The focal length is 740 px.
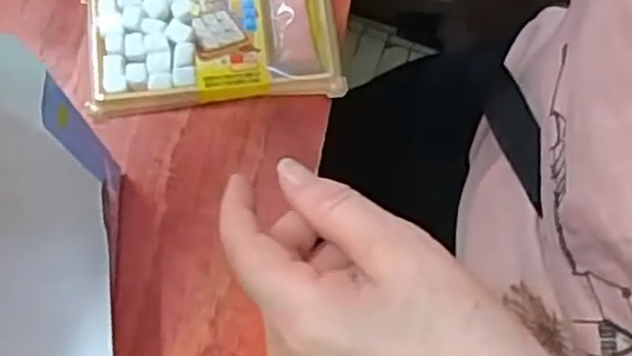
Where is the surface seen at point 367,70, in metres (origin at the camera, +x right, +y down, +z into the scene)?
(0.078, -0.166, 1.134)

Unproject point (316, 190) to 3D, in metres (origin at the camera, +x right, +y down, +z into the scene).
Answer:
(0.000, 0.005, 0.287)

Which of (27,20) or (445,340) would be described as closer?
(445,340)

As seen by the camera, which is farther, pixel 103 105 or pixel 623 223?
pixel 103 105

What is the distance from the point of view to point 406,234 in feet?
0.889

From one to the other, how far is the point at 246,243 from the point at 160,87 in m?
0.141

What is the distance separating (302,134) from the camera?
399mm

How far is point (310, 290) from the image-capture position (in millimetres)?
253

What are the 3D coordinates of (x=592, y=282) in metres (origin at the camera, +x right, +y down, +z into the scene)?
(0.126, 0.047, 0.348)

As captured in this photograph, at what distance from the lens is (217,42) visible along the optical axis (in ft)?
1.276

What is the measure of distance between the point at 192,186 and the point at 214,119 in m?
0.039

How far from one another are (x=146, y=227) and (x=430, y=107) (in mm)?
294

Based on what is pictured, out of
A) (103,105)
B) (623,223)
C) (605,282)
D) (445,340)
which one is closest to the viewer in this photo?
(445,340)

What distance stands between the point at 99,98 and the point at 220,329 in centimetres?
13.4

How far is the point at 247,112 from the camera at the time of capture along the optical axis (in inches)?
15.60

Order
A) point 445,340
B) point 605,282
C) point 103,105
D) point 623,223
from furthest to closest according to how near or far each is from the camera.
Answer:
point 103,105, point 605,282, point 623,223, point 445,340

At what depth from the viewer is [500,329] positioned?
249 mm

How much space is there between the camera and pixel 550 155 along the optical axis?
14.54 inches

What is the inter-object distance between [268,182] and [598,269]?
0.167m

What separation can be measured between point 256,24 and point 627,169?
199 mm

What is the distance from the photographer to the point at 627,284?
0.329 meters

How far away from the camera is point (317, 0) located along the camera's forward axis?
1.343ft
